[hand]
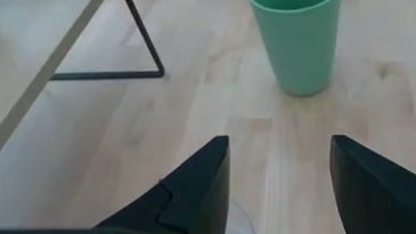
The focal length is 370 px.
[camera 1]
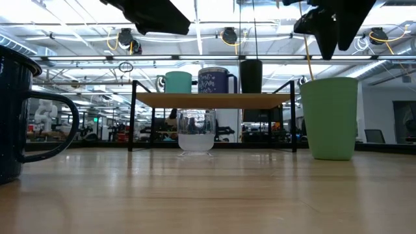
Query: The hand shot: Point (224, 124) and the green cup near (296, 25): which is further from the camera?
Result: point (224, 124)
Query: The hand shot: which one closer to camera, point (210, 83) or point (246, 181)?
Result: point (246, 181)
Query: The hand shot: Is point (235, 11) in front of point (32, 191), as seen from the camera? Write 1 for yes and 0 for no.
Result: 0
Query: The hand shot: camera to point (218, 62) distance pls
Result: 18.1 in
